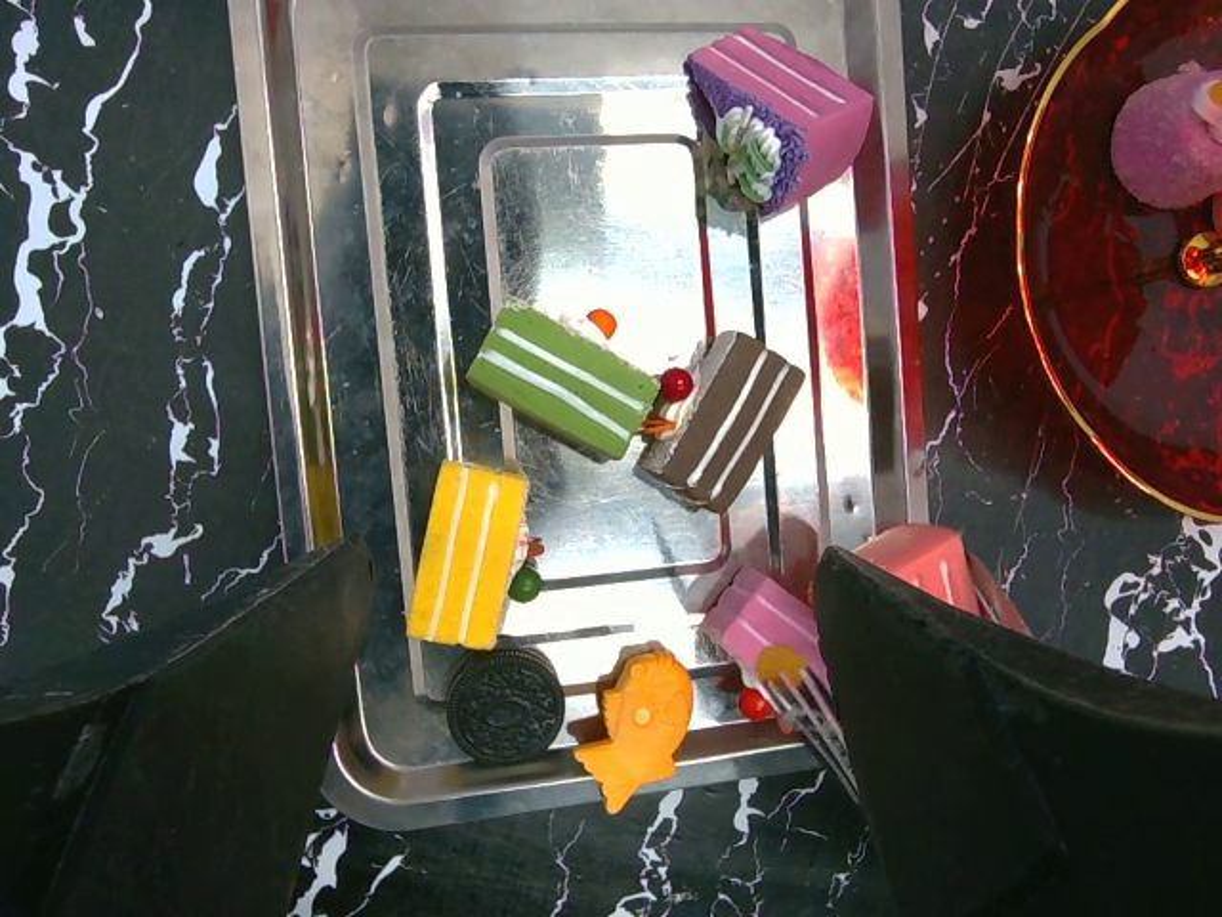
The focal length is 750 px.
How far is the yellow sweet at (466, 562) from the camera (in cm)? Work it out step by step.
Real span ~ 6.2 cm
Opposite edges: (449, 643), (486, 471)
Span in the image = sqrt((486 - 449)**2 + (643 - 471)**2) = 176 px
Depth = focal length * real span / span in the image = 750 * 6.2 / 176 = 26.4 cm
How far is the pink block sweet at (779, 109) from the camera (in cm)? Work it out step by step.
Real span ~ 4.8 cm
Opposite edges: (717, 141), (843, 77)
Span in the image = sqrt((843 - 717)**2 + (141 - 77)**2) = 141 px
Depth = focal length * real span / span in the image = 750 * 4.8 / 141 = 25.5 cm
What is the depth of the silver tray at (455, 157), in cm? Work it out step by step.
Real span ~ 25.6 cm
Opposite edges: (271, 418), (917, 370)
Span in the image = sqrt((917 - 271)**2 + (418 - 370)**2) = 648 px
Depth = focal length * real span / span in the image = 750 * 25.6 / 648 = 29.6 cm
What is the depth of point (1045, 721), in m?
0.071
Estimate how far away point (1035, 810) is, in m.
0.072
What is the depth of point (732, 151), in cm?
28.2
